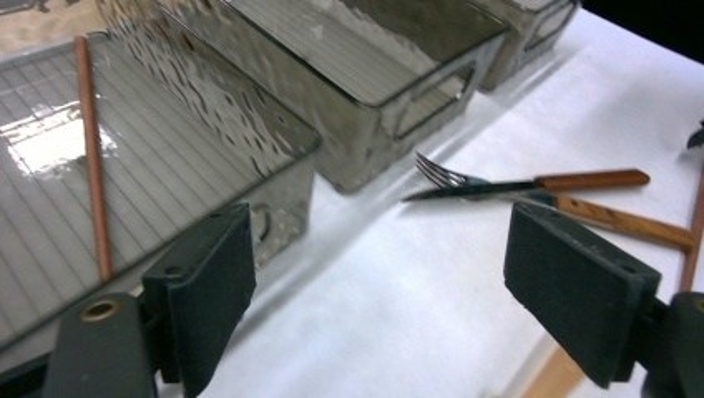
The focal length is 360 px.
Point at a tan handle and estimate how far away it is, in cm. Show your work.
Position in the image: (620, 221)
Edge pixels: (555, 203), (692, 241)
Size in the image = sqrt((692 - 555)^2 + (241 - 203)^2) = 142 px
Real size ≈ 9.7 cm
Depth = focal length * real size / size in the image = 360 * 9.7 / 142 = 24.6 cm
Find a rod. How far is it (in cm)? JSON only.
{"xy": [92, 131], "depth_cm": 23.5}
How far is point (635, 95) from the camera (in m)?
0.36
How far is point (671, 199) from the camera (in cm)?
28.0
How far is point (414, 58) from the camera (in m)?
0.32
